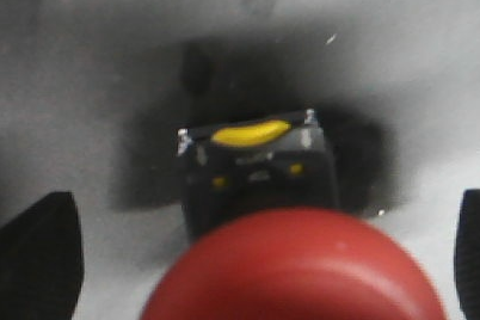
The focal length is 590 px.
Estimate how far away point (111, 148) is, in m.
0.143
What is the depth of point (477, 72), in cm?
15.0
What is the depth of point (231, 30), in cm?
14.2
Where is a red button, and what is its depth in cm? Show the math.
Location: (294, 301)
Opposite edges: (148, 302), (438, 302)
Span in the image = 438 − 148 = 290 px
True span ≈ 3.7 cm
Depth = focal length × true span ÷ span in the image = 590 × 3.7 ÷ 290 = 7.5 cm
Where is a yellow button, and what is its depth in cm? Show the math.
Location: (239, 136)
Opposite edges: (214, 141), (288, 129)
Span in the image = √((288 − 214)² + (141 − 129)²) = 75 px
True span ≈ 1.5 cm
Depth = focal length × true span ÷ span in the image = 590 × 1.5 ÷ 75 = 11.8 cm
